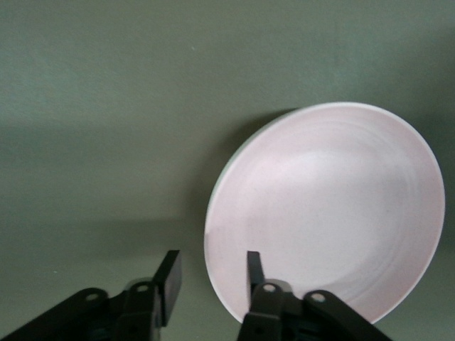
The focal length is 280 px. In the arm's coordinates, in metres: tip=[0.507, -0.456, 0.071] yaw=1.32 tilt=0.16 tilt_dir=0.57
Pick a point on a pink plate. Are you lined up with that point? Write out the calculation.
Pink plate: pixel (320, 213)
Where the gripper would land: (209, 248)
Gap right in the image ≈ 0.096 m
Gap up in the image ≈ 0.012 m
Image right, in the arm's axes = (cos(yaw), sin(yaw)) = (cos(1.32), sin(1.32)) = (0.248, 0.969)
Image up, in the arm's axes = (-sin(yaw), cos(yaw)) = (-0.969, 0.248)
Move = gap right × image right + gap up × image up = 0.096 × (0.248, 0.969) + 0.012 × (-0.969, 0.248) = (0.012, 0.096) m
Goal = tip + move = (0.507, -0.456) + (0.012, 0.096) = (0.519, -0.360) m
Length of the move = √(0.012² + 0.096²) = 0.097 m
Lined up (within 0.02 m)? 0.097 ≥ 0.02, so no
